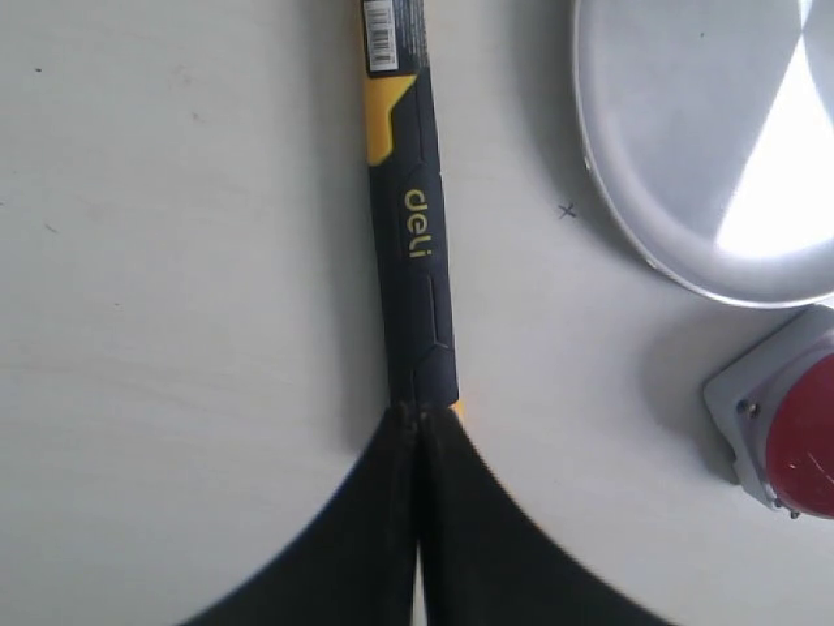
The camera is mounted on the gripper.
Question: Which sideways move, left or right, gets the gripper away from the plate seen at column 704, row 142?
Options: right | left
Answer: left

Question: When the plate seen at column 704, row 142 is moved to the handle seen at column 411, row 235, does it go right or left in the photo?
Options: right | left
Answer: left

